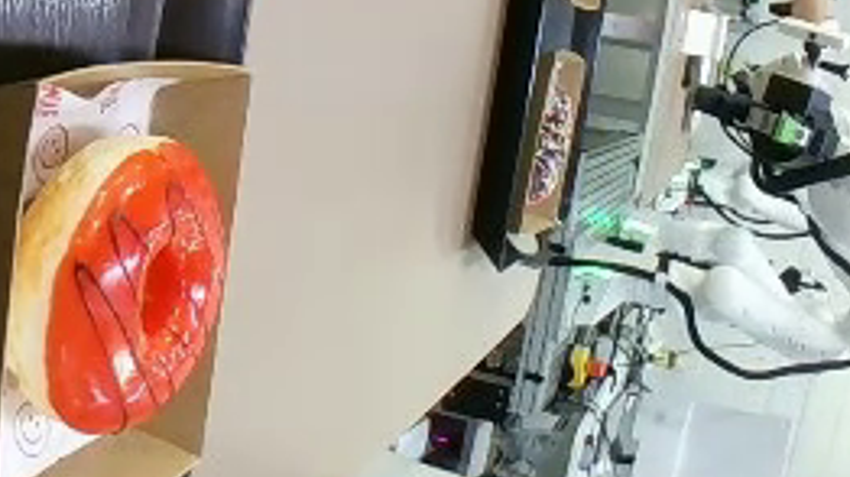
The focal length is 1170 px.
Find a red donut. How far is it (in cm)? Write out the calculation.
Position in the image: (118, 251)
Endpoints: (103, 434), (130, 137)
Span in the image = sqrt((130 - 103)**2 + (434 - 137)**2) = 298 px
Real span ~ 9.0 cm
Distance = focal length * real span / span in the image = 1170 * 9.0 / 298 = 35.3 cm
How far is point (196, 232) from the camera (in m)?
0.36
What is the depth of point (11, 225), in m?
0.27
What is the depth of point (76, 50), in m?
0.35
